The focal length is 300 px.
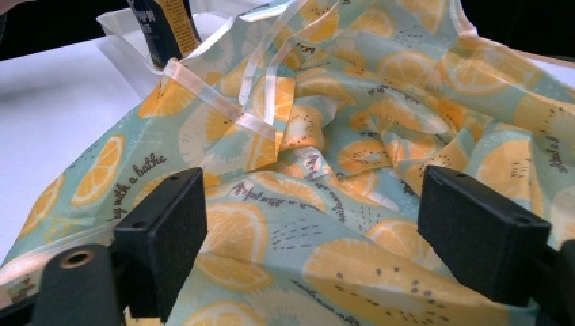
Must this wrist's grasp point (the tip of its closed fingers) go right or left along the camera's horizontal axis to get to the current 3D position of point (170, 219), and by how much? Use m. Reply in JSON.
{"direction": "left", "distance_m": 0.037}

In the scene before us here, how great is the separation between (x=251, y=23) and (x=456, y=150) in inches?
6.05

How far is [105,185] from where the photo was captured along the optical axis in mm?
130

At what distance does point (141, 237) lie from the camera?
0.06 meters

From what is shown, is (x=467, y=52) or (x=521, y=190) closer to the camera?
(x=521, y=190)

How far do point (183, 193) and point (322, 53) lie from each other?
176 millimetres

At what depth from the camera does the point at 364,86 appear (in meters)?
0.20

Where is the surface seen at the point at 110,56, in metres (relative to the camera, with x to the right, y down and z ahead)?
(-0.264, -0.159, 0.438)

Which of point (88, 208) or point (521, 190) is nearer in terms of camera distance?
point (521, 190)

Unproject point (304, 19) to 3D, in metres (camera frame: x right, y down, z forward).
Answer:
(0.012, -0.101, 0.209)

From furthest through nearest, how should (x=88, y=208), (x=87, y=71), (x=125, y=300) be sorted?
(x=87, y=71)
(x=88, y=208)
(x=125, y=300)

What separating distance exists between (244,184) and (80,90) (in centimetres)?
33.8

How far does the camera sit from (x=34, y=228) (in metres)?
0.12

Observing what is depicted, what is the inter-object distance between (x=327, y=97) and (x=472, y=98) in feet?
0.30

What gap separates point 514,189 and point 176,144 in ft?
0.45

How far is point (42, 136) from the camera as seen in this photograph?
11.59 inches

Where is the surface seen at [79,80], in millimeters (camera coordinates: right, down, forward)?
(-272, -107, 384)

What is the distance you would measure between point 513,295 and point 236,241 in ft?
0.26

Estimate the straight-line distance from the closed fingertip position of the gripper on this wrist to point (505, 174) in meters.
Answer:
0.08

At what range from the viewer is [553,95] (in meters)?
0.13

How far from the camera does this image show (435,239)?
0.09 metres

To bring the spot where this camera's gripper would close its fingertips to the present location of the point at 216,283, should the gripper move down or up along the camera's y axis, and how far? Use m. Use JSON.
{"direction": "down", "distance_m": 0.036}

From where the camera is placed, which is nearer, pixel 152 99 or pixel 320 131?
pixel 152 99

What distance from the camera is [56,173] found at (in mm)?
250

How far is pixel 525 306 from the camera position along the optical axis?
2.43 inches

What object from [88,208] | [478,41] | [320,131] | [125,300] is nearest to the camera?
[125,300]

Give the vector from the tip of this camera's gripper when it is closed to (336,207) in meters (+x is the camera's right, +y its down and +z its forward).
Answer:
(0.018, 0.017, 0.045)
